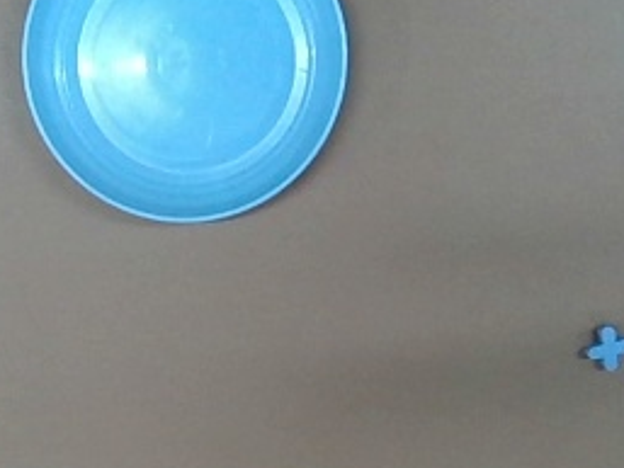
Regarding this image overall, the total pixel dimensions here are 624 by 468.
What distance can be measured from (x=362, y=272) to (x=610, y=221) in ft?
0.54

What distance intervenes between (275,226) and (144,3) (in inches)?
6.45

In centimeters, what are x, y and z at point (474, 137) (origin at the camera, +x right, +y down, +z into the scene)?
(10.2, -6.2, 62.3)

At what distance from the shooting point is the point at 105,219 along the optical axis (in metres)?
0.60

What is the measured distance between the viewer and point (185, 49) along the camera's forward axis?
59.5 cm

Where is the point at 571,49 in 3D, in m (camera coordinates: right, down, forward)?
(0.162, -0.116, 0.622)

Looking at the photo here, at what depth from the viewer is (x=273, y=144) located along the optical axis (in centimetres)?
60.0

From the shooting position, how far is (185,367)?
24.45 inches

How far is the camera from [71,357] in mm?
613

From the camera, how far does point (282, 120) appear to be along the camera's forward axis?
0.60 metres

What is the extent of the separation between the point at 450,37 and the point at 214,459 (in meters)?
0.32

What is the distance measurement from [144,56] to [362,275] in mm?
199

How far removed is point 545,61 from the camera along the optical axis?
0.62 meters

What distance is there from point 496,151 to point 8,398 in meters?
0.36

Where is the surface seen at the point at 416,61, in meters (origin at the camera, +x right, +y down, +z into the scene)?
(0.064, -0.109, 0.614)

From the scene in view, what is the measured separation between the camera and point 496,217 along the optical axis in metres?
0.63

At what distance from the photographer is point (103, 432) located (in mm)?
621

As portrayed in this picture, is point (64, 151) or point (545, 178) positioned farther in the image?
point (545, 178)

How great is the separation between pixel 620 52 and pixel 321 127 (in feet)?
0.65
